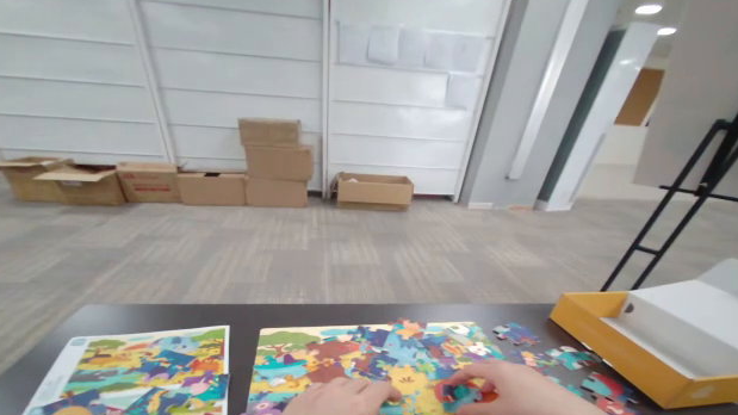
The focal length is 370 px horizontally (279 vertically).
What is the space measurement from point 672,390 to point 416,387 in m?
0.275

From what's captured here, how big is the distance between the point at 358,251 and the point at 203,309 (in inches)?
35.63

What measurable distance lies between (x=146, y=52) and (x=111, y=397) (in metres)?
2.821

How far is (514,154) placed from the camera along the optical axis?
304.4 centimetres

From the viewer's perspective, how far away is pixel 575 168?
10.758ft

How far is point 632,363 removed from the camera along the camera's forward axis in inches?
15.51

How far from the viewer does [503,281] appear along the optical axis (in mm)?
1853

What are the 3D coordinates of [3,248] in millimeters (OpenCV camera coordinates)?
(-1900, 282, 1931)

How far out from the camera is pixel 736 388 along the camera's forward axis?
346 mm

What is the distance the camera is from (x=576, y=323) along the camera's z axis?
0.484 m

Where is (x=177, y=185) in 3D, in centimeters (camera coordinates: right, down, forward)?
(-138.2, -18.3, 283.5)

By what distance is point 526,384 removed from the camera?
0.277m

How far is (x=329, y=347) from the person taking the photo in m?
0.426

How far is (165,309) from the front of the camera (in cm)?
143.0

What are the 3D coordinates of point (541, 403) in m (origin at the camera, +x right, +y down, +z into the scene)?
(0.139, 0.203, 0.250)

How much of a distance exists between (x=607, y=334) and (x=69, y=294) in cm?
187.7
